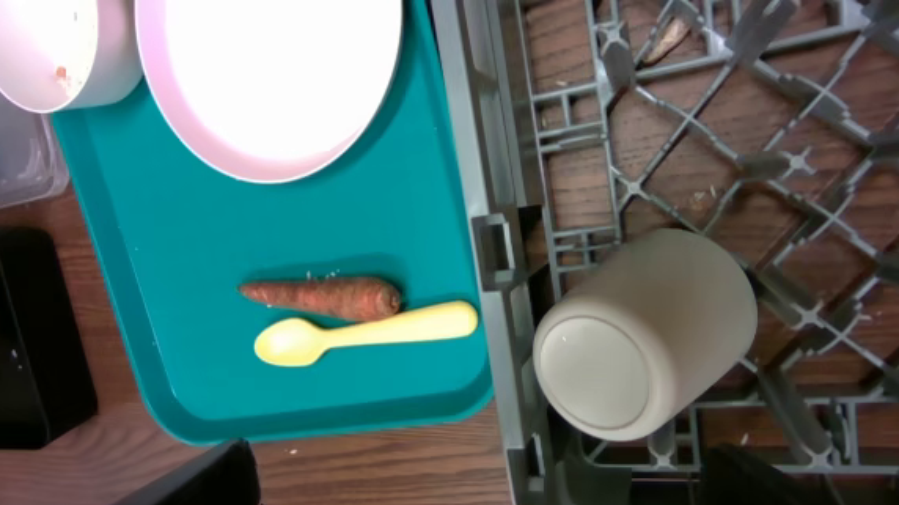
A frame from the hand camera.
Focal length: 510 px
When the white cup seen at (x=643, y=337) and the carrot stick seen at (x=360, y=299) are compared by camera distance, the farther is the carrot stick.
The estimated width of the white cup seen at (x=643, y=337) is 5.8 cm.
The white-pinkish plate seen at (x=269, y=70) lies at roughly 31.8 cm from the camera.
